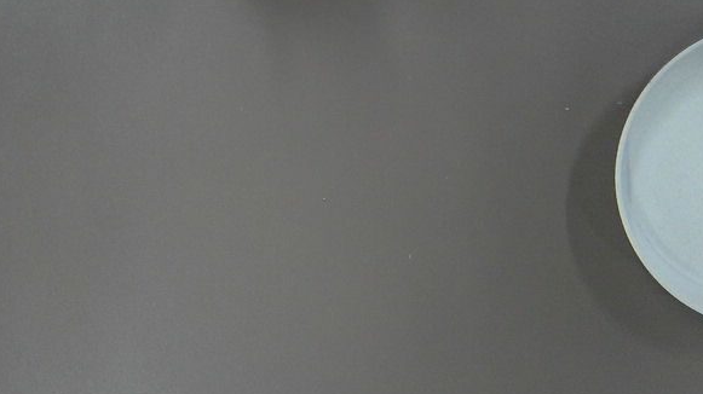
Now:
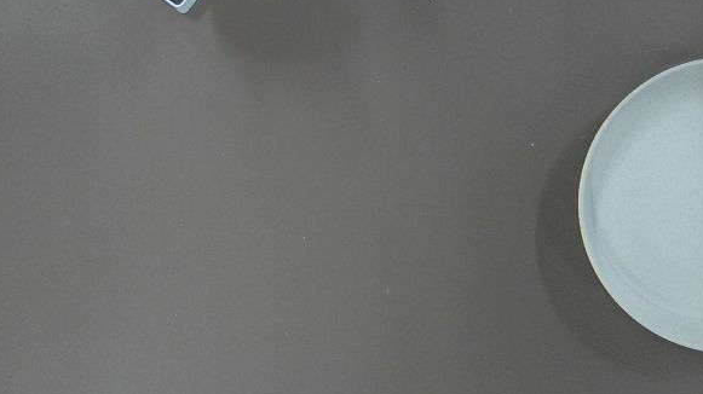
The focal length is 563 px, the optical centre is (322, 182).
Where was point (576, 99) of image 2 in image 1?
[615, 63]
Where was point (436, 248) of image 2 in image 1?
[462, 215]
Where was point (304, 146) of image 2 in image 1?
[327, 105]
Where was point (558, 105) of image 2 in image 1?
[596, 69]
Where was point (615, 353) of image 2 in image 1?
[645, 329]
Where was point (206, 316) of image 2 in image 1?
[219, 279]
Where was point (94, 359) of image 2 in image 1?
[102, 321]
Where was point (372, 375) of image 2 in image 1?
[391, 344]
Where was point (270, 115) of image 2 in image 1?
[292, 70]
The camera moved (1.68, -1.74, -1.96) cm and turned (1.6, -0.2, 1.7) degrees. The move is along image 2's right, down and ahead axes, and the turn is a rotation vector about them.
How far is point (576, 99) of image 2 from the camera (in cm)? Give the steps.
In image 1: (615, 63)
Lens distortion: small
With the camera's turn undone = (615, 63) rotated by (-1.6, 0.2, -1.7) degrees = (612, 71)
Shift in x = 612 - 576 = 36 px
Pixels from centre = 612 - 322 = 290 px
Depth = (focal length * move right - pixels from centre * move ahead) / shift = (563 * 1.68 - 290 * (-1.96)) / 36 = (945.84 - (-568.4)) / 36 = 1514.24 / 36 = 42.1 cm
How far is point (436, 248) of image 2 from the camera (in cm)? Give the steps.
In image 1: (462, 215)
Lens distortion: small
With the camera's turn undone = (462, 215) rotated by (-1.6, 0.2, -1.7) degrees = (466, 227)
Shift in x = 466 - 436 = 30 px
Pixels from centre = 466 - 322 = 144 px
Depth = (focal length * move right - pixels from centre * move ahead) / shift = (563 * 1.68 - 144 * (-1.96)) / 30 = (945.84 - (-282.24)) / 30 = 1228.08 / 30 = 40.9 cm
